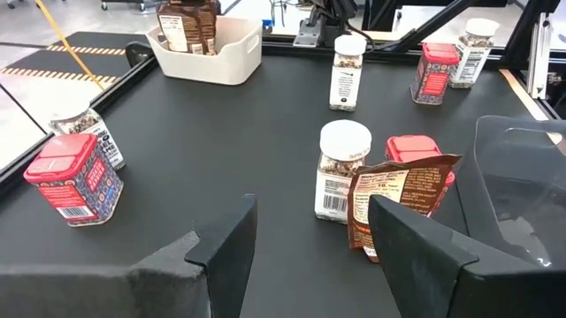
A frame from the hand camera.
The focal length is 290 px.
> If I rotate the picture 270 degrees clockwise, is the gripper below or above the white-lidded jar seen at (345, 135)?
below
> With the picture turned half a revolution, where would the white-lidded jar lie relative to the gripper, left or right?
left
